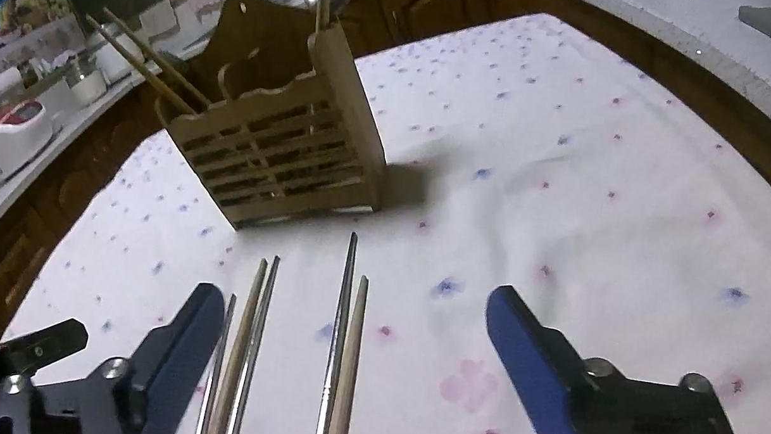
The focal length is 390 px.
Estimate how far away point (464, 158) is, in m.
0.308
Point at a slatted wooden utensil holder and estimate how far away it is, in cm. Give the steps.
Pixel: (300, 146)
Opposite edges: (241, 58), (331, 210)
Size in the image = √((331 − 241)² + (210 − 58)²) = 177 px
True size ≈ 13.5 cm
Depth = focal length × true size / size in the image = 390 × 13.5 / 177 = 29.7 cm
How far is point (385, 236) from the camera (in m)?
0.271
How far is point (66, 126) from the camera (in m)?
1.248
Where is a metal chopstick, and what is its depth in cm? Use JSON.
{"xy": [329, 392], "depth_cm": 18.6}
